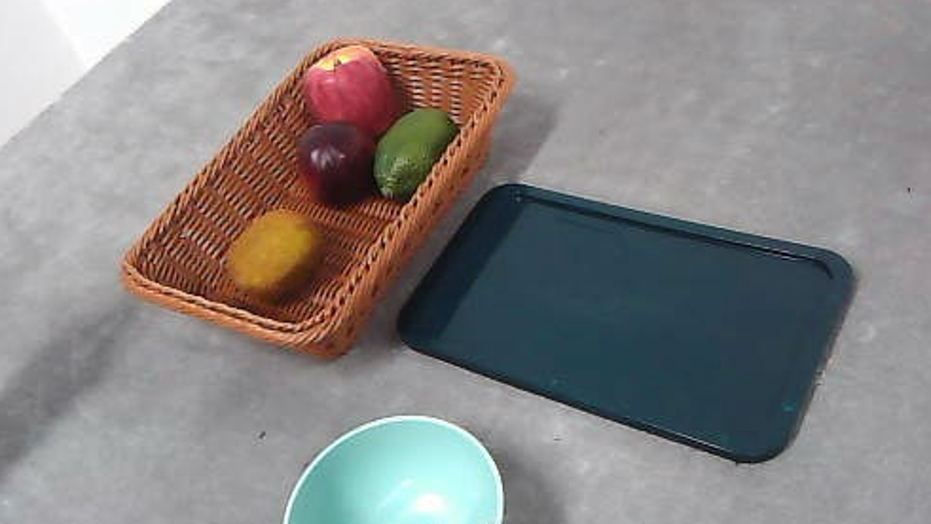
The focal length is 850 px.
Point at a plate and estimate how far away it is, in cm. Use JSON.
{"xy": [628, 316], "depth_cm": 55.5}
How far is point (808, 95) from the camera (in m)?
0.646
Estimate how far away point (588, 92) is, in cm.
70.7
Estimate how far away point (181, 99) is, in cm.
83.6
